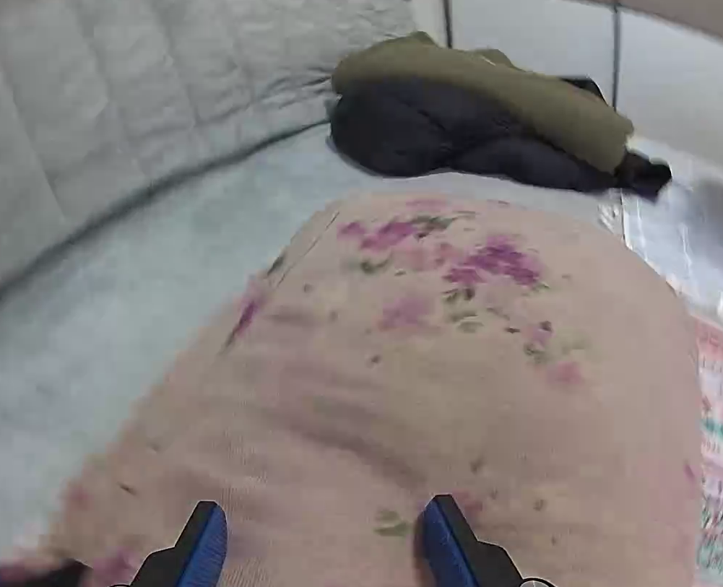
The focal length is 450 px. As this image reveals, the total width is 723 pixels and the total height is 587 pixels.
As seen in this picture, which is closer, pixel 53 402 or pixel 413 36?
pixel 53 402

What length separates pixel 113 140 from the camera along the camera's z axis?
549mm

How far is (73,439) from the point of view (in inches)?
11.38

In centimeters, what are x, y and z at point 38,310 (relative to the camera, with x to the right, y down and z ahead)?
(-39.2, -0.1, 43.9)

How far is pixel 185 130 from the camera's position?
0.657 m

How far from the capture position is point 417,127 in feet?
2.225

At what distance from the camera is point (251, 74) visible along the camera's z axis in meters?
0.762

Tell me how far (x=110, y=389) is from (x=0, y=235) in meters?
0.299

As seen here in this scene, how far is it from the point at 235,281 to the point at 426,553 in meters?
0.398

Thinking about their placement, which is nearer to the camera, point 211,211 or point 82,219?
point 82,219

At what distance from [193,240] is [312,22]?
2.202ft

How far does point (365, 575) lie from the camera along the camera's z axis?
9.3cm

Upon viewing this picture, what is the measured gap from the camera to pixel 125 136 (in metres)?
0.565

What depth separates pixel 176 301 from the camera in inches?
17.13

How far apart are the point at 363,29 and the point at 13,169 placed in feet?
3.063

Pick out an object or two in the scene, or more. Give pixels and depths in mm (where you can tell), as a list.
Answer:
- garment (433, 393)
- quilted grey headboard (1, 104): 398 mm

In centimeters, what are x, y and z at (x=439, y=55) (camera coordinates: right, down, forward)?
(15.5, -47.2, 76.6)

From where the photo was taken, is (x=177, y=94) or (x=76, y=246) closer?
(x=76, y=246)
